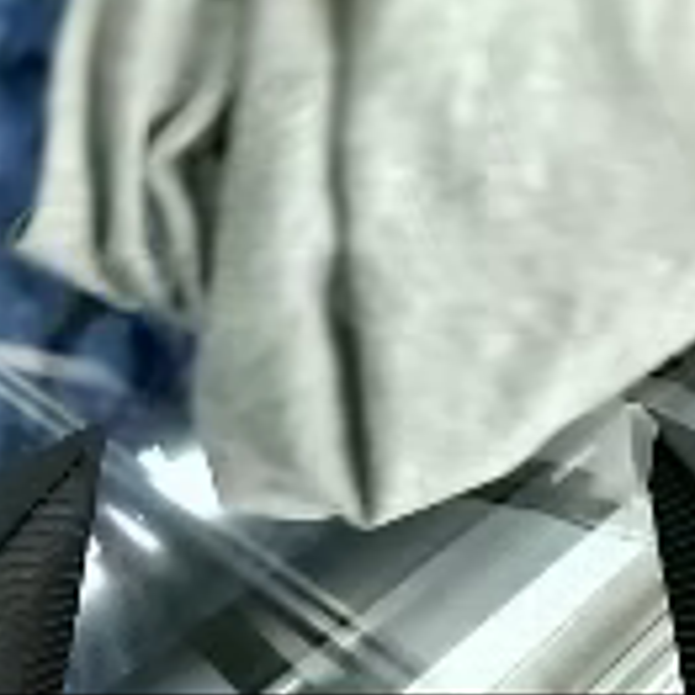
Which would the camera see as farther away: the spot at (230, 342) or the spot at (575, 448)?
the spot at (575, 448)
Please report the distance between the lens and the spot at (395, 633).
approx. 46.2 centimeters
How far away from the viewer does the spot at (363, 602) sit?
approx. 44.5 centimeters
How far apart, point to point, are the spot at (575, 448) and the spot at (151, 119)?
approx. 26.8 centimeters
